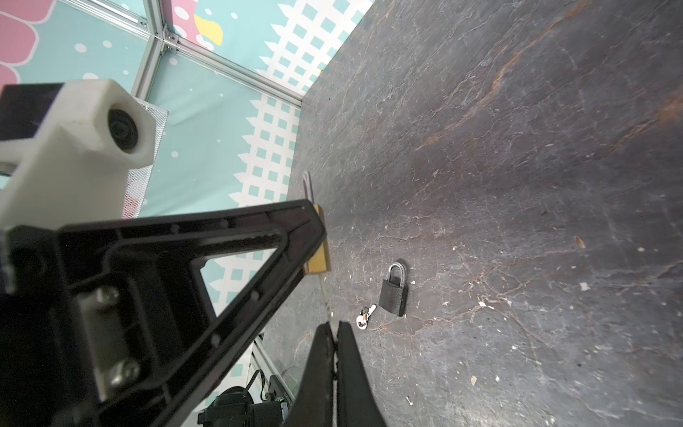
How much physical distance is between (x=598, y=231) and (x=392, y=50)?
13.75 inches

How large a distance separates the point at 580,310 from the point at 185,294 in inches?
8.50

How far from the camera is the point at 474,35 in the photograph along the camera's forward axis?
9.95 inches

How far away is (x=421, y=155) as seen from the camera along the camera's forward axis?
0.28m

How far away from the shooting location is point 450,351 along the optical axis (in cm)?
20.7

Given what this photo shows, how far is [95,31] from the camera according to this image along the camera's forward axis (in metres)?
0.60

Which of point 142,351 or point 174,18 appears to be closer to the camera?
point 142,351

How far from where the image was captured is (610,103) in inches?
5.99

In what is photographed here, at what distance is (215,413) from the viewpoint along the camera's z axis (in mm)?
345

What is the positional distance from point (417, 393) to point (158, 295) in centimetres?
24.2

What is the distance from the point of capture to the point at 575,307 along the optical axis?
14.7 cm

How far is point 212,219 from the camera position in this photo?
84 mm

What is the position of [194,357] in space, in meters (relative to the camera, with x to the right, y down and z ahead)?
(-0.041, 0.042, 0.069)

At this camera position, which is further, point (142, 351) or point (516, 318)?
point (516, 318)

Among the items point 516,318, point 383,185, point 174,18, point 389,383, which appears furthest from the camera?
point 174,18

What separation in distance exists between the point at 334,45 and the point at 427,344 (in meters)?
0.67

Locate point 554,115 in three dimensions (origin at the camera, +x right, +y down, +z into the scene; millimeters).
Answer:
(162, -61, 177)

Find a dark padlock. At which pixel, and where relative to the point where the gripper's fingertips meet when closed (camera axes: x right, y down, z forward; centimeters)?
(395, 292), offset (6.6, 3.9, 16.7)

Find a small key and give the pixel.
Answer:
(324, 295)

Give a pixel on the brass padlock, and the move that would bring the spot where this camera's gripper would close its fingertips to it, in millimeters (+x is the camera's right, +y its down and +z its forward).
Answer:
(318,259), offset (-5, -31, -5)
